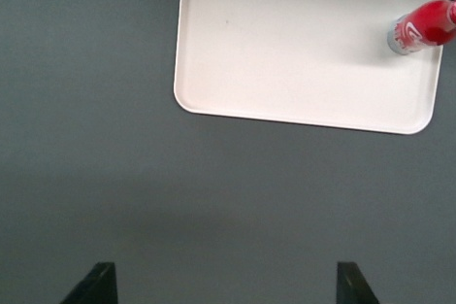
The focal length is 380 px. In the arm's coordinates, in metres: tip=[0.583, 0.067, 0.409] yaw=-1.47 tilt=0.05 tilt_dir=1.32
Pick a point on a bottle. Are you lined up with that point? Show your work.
Bottle: at (437, 22)
Where the gripper would land: (253, 145)
Offset right in the picture: about 0.203 m
Offset up in the picture: about 0.145 m
Picture right, in the arm's axes = (cos(yaw), sin(yaw)) = (cos(-1.47), sin(-1.47)) = (0.101, -0.995)
Picture up, in the arm's axes = (-sin(yaw), cos(yaw)) = (0.995, 0.101)
Move = offset right * picture right + offset up * picture up = 0.203 * (0.101, -0.995) + 0.145 * (0.995, 0.101) = (0.165, -0.187) m
Target = tip + move = (0.583, 0.067) + (0.165, -0.187) = (0.748, -0.120) m
Length of the move = sqrt(0.165^2 + (-0.187)^2) = 0.249 m
Lined up (within 0.02 m)? 0.249 >= 0.02, so no
